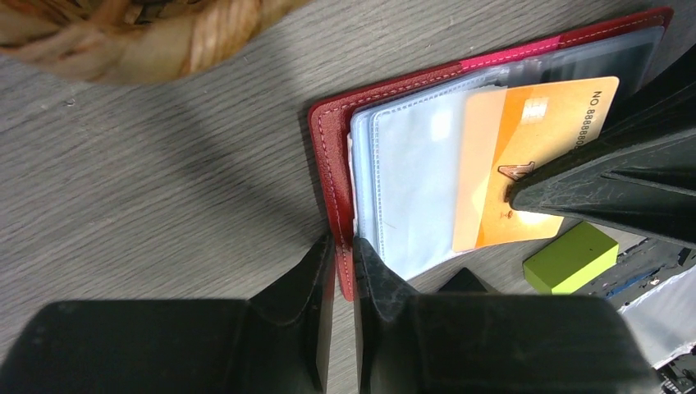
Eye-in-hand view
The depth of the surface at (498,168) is 152 mm.
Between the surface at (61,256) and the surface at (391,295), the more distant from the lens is the surface at (61,256).
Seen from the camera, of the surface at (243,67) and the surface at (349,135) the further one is the surface at (349,135).
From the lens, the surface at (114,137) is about 96 mm away.
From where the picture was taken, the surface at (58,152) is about 93 mm away.
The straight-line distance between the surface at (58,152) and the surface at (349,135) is 83 mm.
